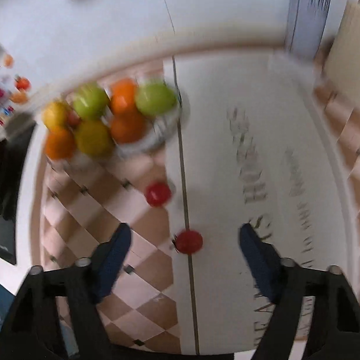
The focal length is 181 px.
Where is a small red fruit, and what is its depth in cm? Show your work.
Location: (189, 241)
Edge pixels: (175, 248), (201, 235)
Span in the image = √((201 - 175)² + (248 - 235)²) = 29 px
Real span ≈ 3.2 cm
Distance from the camera = focal length · real span / span in the image = 181 · 3.2 / 29 = 20.0 cm
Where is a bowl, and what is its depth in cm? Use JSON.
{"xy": [163, 129], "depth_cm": 24.7}
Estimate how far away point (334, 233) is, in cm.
16.9
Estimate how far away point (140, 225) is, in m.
0.23
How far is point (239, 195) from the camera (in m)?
0.21
